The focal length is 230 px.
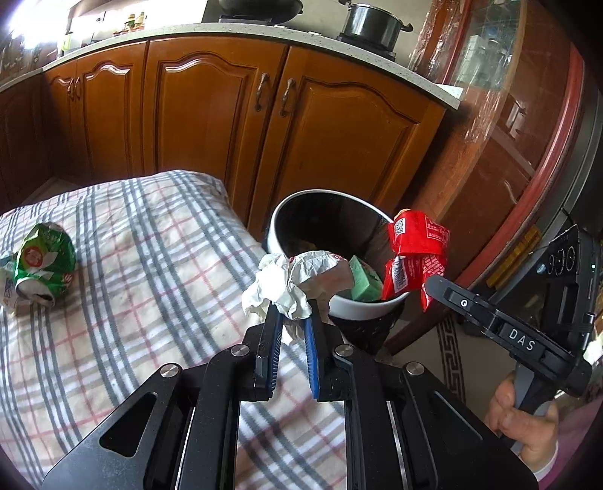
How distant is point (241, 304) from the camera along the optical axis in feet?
0.66

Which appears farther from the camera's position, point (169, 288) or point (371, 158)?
point (371, 158)

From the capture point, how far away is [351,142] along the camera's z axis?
0.58 meters

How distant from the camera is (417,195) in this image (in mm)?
693

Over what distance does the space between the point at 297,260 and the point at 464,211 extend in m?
0.54

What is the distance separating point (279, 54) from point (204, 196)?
0.45 m

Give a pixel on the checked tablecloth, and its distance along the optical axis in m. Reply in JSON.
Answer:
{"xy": [150, 271], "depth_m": 0.204}

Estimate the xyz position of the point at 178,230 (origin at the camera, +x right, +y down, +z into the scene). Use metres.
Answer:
(-0.129, -0.020, 0.244)

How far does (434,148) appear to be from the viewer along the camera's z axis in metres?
0.61

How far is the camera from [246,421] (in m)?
0.13

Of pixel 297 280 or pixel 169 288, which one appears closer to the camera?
pixel 297 280

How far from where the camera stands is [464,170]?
1.501 ft

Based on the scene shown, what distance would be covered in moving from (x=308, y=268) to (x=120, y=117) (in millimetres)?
922

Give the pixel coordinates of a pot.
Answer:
(371, 22)

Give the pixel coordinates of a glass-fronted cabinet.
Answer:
(480, 60)

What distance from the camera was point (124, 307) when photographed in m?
0.17

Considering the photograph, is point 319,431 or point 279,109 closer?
point 319,431

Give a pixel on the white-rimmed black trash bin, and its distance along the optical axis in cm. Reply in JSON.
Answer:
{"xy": [277, 222], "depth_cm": 27.8}

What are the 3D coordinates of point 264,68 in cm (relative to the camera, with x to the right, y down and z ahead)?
(-6.9, -46.4, 46.9)

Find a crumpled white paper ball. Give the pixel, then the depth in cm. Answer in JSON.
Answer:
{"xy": [297, 281], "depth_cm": 10.8}

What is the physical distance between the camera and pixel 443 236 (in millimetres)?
166

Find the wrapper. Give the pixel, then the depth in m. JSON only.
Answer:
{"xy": [416, 250], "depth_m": 0.161}

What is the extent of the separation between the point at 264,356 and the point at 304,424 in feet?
0.39
